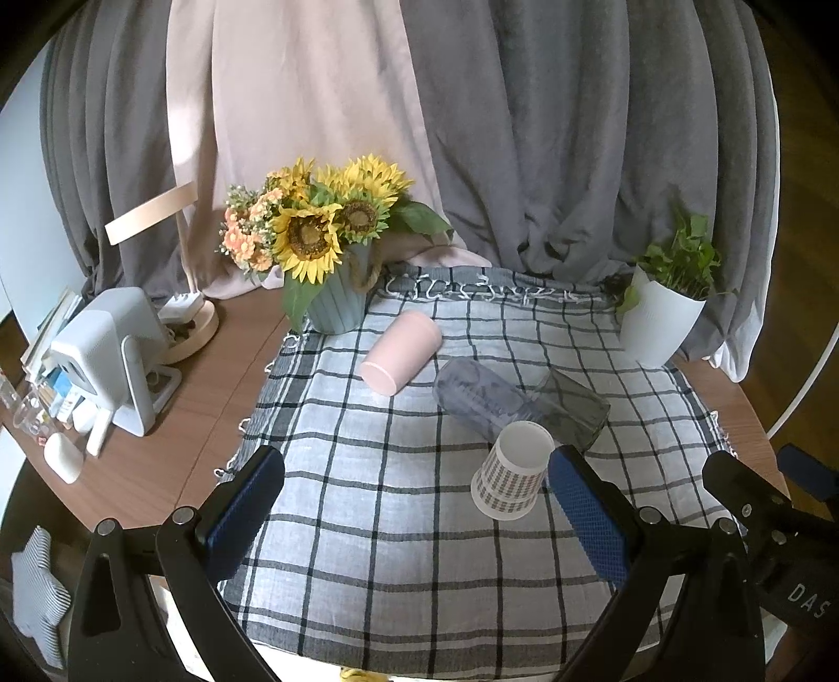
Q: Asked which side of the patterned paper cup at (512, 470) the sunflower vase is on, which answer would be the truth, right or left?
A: left
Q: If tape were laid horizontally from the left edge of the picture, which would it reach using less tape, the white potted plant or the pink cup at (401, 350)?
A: the pink cup
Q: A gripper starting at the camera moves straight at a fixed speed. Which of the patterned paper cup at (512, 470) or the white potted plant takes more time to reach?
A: the white potted plant
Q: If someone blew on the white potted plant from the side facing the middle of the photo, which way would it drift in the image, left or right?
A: right
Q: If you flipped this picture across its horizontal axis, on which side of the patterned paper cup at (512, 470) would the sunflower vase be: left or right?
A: left
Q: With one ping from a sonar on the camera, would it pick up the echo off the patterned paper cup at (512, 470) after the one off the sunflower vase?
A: no
